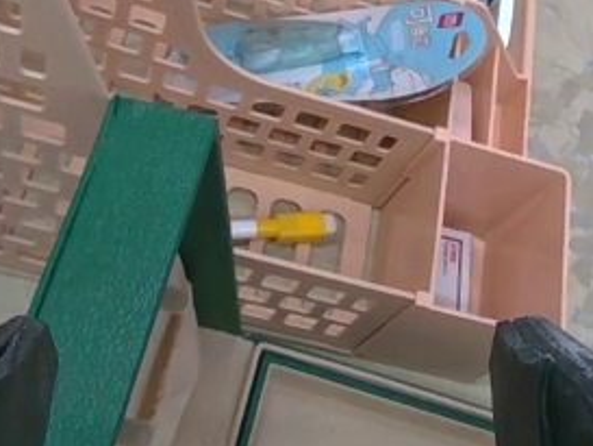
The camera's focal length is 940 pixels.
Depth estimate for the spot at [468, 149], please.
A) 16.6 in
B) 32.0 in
A
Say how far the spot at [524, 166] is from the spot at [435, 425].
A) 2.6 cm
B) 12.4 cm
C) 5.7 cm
B
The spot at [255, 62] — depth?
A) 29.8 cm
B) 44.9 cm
B
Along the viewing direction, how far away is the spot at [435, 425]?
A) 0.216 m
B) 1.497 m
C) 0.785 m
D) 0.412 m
D
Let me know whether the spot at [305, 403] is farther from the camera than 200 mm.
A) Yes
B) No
A
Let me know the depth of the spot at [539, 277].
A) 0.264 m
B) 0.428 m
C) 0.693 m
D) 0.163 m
B
